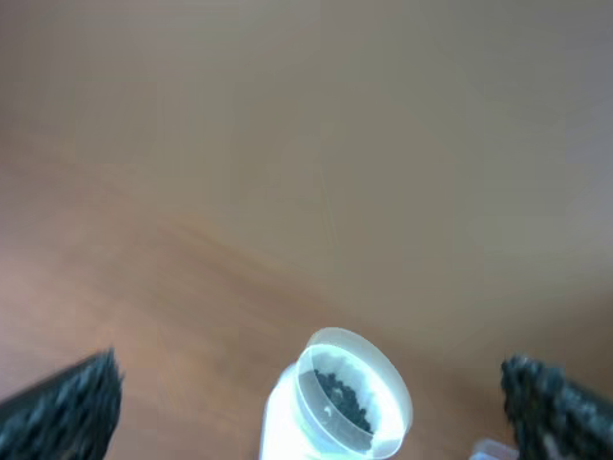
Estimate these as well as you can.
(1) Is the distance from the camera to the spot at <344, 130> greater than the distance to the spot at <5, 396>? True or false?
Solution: True.
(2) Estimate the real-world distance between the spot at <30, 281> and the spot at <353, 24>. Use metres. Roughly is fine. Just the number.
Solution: 0.58
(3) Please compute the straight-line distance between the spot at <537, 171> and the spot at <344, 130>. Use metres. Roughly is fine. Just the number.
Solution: 0.36
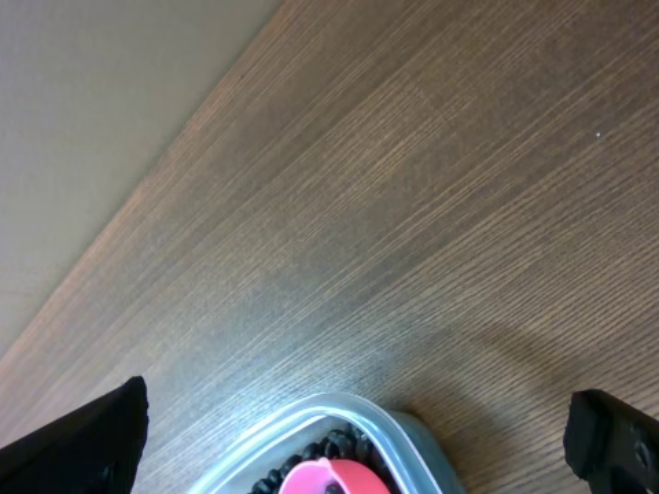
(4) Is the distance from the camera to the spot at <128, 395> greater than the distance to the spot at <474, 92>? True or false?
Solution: False.
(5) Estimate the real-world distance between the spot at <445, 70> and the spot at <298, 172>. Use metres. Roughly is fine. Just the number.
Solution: 0.12
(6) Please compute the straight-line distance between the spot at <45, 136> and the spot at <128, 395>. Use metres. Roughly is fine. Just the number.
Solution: 0.36
